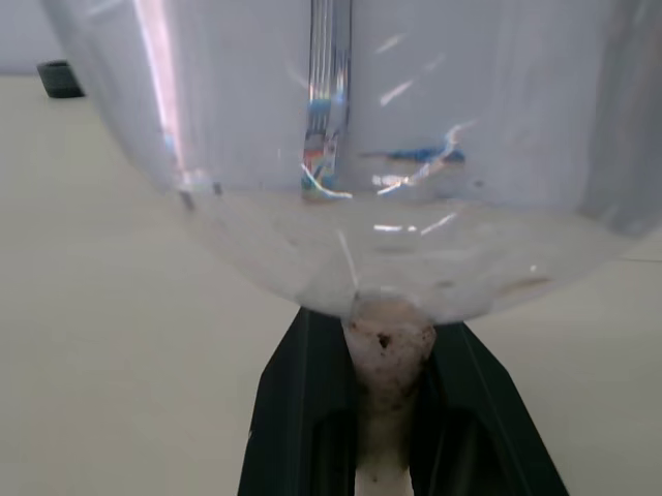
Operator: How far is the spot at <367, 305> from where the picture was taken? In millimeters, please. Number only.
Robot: 67
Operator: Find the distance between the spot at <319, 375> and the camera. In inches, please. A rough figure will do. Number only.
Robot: 2
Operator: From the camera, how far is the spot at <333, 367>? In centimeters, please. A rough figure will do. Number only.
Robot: 6
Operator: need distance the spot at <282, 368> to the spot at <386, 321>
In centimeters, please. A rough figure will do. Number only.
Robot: 2
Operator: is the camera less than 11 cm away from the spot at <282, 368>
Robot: yes
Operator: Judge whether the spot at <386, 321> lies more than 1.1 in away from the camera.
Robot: yes
